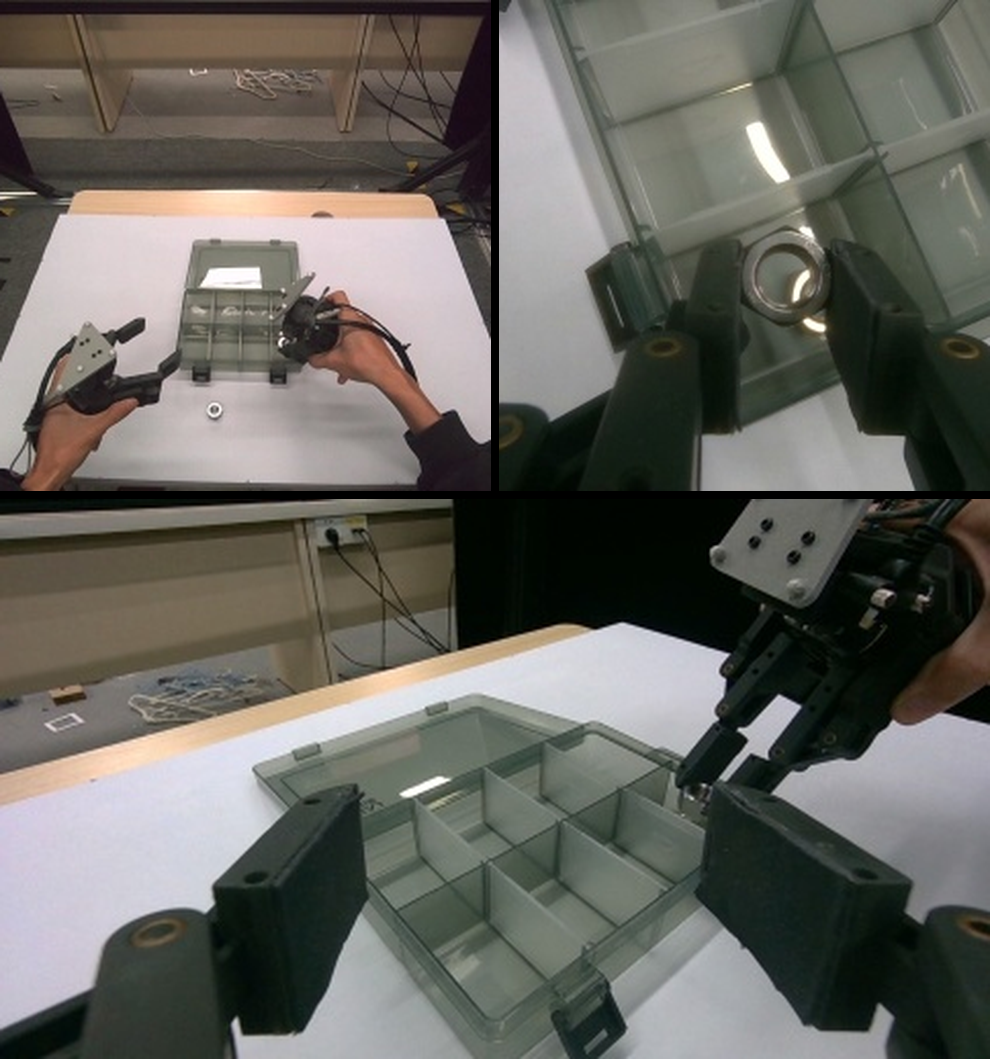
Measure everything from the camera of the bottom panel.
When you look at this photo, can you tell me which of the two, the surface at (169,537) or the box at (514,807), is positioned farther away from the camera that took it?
surface at (169,537)
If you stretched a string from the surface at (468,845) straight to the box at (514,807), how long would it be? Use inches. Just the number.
2.1
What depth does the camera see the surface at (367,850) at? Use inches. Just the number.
10.8
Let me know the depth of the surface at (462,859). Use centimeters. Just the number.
24.7
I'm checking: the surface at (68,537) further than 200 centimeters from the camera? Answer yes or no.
no
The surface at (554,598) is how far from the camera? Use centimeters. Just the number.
145.9
